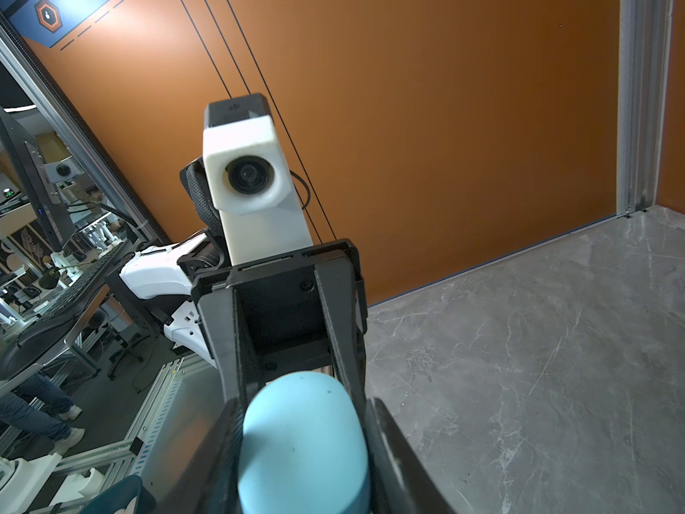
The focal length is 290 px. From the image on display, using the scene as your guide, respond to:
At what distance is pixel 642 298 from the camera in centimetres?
52.6

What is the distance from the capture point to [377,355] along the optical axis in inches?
24.38

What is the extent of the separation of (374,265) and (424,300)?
13.9 centimetres

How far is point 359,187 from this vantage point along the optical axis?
2.115 feet

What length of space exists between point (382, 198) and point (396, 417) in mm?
407

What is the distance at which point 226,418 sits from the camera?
0.08 meters

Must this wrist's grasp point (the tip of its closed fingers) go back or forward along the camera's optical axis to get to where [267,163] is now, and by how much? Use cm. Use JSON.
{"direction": "forward", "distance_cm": 3.1}

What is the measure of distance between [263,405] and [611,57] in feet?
2.62

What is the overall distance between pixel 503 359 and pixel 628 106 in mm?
517

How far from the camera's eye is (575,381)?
1.525 feet

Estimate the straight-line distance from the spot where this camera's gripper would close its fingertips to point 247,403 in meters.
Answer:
0.04

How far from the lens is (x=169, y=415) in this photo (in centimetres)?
69.5

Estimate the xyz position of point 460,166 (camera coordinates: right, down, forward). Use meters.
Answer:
(0.244, -0.180, 0.643)

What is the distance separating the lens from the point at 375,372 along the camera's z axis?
590 millimetres

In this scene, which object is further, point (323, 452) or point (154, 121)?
point (154, 121)

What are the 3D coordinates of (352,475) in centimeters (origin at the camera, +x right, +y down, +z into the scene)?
(0.2, 5.3, 7.7)

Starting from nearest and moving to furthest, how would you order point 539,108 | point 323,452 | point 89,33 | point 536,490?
point 323,452, point 536,490, point 89,33, point 539,108

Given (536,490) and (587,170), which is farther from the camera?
(587,170)

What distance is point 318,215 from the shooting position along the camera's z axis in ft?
2.19

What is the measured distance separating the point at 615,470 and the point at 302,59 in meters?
0.70

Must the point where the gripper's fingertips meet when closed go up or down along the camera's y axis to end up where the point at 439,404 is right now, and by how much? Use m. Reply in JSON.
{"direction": "down", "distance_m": 0.177}

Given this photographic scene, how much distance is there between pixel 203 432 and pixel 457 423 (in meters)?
0.52

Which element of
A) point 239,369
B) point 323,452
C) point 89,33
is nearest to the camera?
point 323,452

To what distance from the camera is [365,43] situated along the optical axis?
520 mm

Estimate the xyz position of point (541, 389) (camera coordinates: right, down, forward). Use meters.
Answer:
(0.287, 0.181, 0.470)

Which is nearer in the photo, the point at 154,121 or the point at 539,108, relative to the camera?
the point at 154,121

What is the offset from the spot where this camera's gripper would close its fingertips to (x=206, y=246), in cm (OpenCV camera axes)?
(-12.5, -5.8, 18.2)
